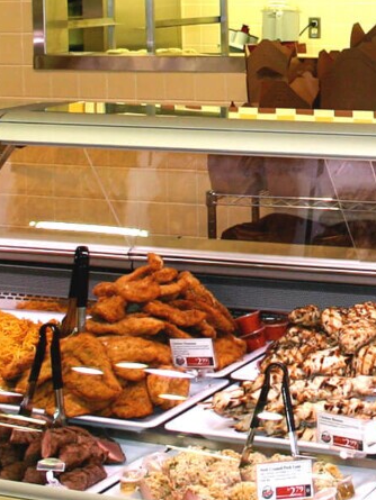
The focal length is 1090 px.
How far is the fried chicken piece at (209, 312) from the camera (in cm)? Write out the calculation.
Edges: (178, 299), (233, 332)
Real size ≈ 16.5 cm
Size in pixels = sqrt((233 - 178)^2 + (332 - 299)^2) = 64 px
Depth = focal length * real size / size in pixels = 1090 * 16.5 / 64 = 281.0 cm
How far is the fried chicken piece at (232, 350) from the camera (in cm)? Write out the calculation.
Edges: (222, 336), (222, 369)
Real size ≈ 8.3 cm
Size in pixels = 369 - 336 = 33 px
Depth = focal length * real size / size in pixels = 1090 * 8.3 / 33 = 274.2 cm
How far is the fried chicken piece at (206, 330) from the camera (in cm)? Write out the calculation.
Edges: (194, 330), (215, 330)
Real size ≈ 5.5 cm
Size in pixels = 215 - 194 = 21 px
Depth = focal length * real size / size in pixels = 1090 * 5.5 / 21 = 285.5 cm
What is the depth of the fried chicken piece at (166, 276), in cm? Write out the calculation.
Edges: (155, 281), (176, 269)
Real size ≈ 6.3 cm
Size in pixels = sqrt((176 - 155)^2 + (281 - 269)^2) = 24 px
Depth = focal length * real size / size in pixels = 1090 * 6.3 / 24 = 286.1 cm
